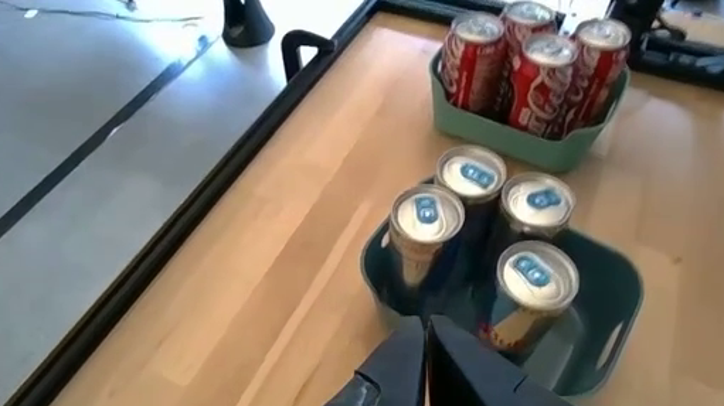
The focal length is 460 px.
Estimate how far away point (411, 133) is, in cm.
57.8
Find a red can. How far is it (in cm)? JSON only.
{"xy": [473, 48], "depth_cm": 47.4}
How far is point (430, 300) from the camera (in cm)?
39.6
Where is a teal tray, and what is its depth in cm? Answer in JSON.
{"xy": [553, 154], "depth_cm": 50.8}
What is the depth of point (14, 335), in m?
1.360
